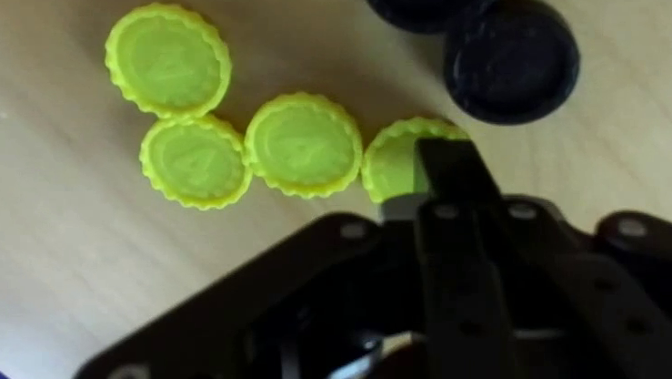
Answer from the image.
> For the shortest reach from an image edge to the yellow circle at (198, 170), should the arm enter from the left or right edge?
Left.
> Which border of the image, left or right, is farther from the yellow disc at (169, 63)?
Right.
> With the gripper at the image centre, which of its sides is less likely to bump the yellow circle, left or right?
Right.
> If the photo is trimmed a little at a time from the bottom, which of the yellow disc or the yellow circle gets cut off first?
The yellow circle.
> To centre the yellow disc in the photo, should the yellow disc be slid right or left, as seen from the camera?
Right.
